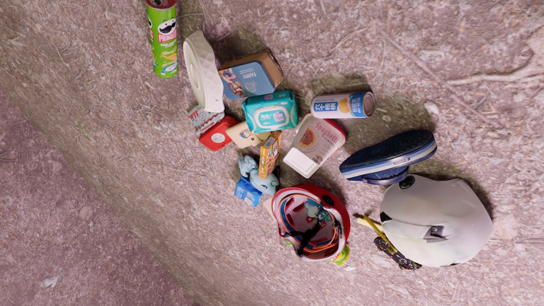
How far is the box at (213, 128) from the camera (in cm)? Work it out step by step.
Edge pixels: (188, 112), (232, 141)
Actual size ≈ 15.9 cm
Size in pixels = √((232 − 188)² + (141 − 112)²) = 53 px
Focal length ≈ 390 px
Depth = focal length × actual size / size in pixels = 390 × 15.9 / 53 = 117.0 cm
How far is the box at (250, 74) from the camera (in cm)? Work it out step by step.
Edge pixels: (223, 89), (282, 72)
Actual size ≈ 14.8 cm
Size in pixels = √((282 − 223)² + (89 − 72)²) = 61 px
Depth = focal length × actual size / size in pixels = 390 × 14.8 / 61 = 94.6 cm
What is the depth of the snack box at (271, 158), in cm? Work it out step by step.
Edge pixels: (271, 131), (266, 178)
Actual size ≈ 13.4 cm
Size in pixels = √((271 − 266)² + (178 − 131)²) = 47 px
Depth = focal length × actual size / size in pixels = 390 × 13.4 / 47 = 111.2 cm
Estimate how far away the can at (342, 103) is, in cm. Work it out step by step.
Edge pixels: (310, 106), (375, 104)
Actual size ≈ 14.1 cm
Size in pixels = √((375 − 310)² + (106 − 104)²) = 65 px
Depth = focal length × actual size / size in pixels = 390 × 14.1 / 65 = 84.6 cm
